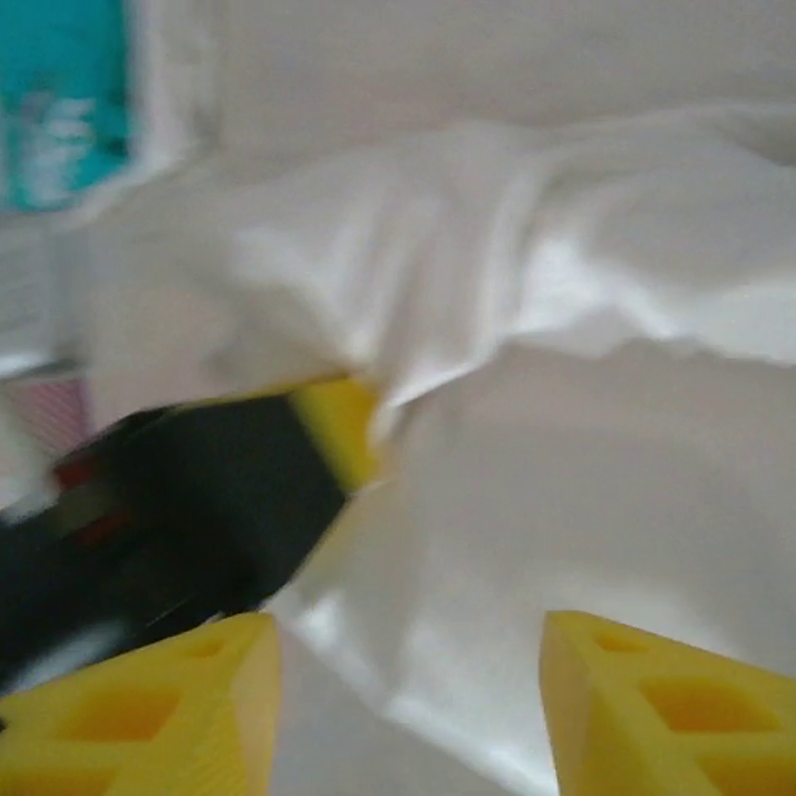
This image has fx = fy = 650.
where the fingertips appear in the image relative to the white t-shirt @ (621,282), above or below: below
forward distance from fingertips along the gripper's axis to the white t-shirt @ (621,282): 3 inches
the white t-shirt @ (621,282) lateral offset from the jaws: right: 2 inches
